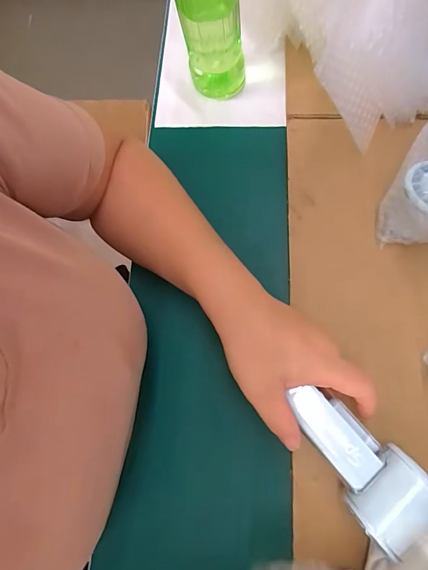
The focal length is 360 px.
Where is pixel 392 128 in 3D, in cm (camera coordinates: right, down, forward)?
(20.1, -17.6, 37.1)

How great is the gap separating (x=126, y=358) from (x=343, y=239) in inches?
9.33

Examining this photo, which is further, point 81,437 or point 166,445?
point 166,445

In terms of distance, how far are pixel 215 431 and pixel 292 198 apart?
0.256m

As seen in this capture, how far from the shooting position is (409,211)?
0.298m

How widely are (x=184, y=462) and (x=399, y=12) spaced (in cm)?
47.1

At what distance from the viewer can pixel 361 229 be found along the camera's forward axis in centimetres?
35.3

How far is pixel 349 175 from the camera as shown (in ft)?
1.203

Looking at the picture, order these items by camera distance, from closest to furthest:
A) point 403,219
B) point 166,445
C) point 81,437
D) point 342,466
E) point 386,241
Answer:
point 81,437 → point 342,466 → point 403,219 → point 386,241 → point 166,445

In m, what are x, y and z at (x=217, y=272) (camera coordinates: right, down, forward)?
(0.006, -0.013, 0.298)

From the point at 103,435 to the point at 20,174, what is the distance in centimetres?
17.8

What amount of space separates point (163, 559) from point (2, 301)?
0.277 metres

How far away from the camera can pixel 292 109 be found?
39.4 centimetres

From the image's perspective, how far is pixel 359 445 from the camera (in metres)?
0.278

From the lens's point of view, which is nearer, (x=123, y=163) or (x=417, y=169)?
(x=417, y=169)

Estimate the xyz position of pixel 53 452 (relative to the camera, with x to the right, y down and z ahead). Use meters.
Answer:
(-0.091, 0.096, 0.231)

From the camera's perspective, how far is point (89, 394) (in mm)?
246

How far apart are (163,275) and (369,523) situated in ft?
0.841

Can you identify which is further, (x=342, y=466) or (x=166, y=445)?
(x=166, y=445)

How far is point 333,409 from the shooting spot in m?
0.288

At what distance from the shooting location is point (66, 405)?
23.7 cm

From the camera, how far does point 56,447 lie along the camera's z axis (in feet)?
0.760

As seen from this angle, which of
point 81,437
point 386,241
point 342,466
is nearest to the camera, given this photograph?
point 81,437
